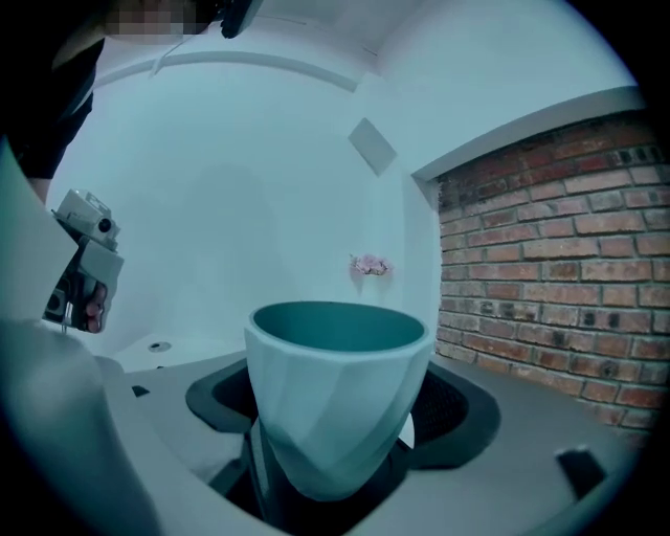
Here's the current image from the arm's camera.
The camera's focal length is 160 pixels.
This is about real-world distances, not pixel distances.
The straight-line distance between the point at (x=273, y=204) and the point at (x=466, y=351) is 0.781m.
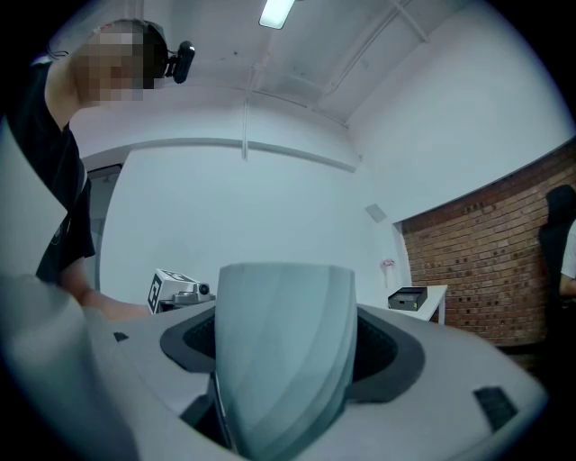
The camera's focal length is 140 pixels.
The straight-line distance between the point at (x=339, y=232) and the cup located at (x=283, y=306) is 1.085m.
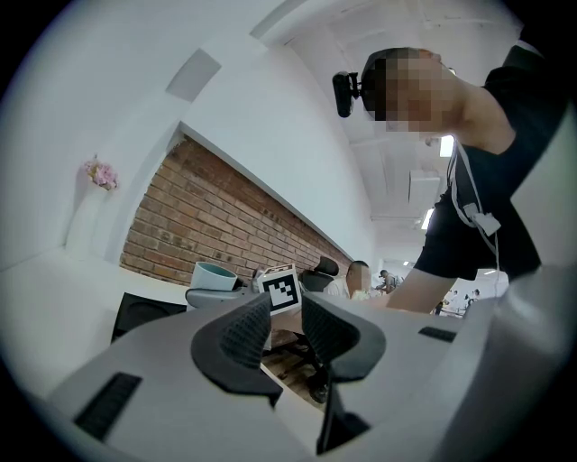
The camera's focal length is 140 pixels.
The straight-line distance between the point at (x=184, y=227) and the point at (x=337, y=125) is 2.013m.
